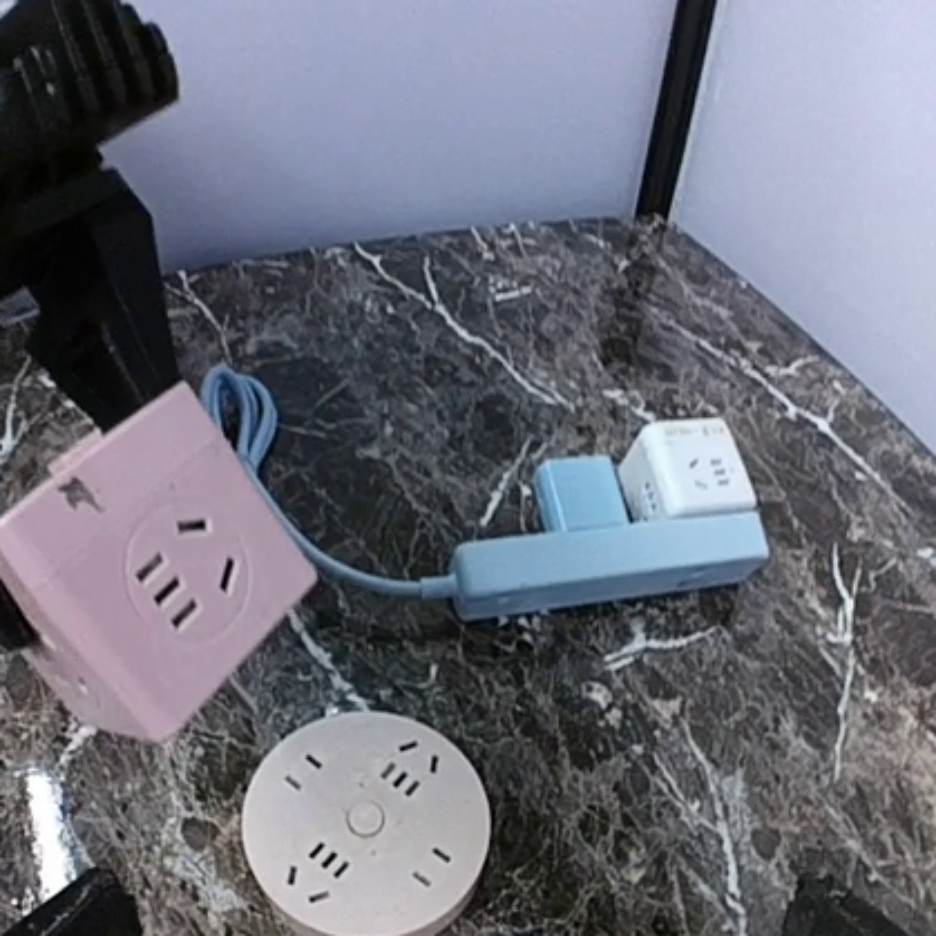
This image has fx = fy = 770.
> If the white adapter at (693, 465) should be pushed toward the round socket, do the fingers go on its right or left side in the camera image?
right
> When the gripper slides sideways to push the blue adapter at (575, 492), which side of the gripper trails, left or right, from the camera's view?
left
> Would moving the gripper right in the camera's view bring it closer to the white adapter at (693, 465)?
yes
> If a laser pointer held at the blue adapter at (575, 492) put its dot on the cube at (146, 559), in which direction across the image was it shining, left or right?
left
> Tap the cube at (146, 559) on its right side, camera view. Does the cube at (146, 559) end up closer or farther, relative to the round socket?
farther
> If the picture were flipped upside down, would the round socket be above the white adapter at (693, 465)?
yes
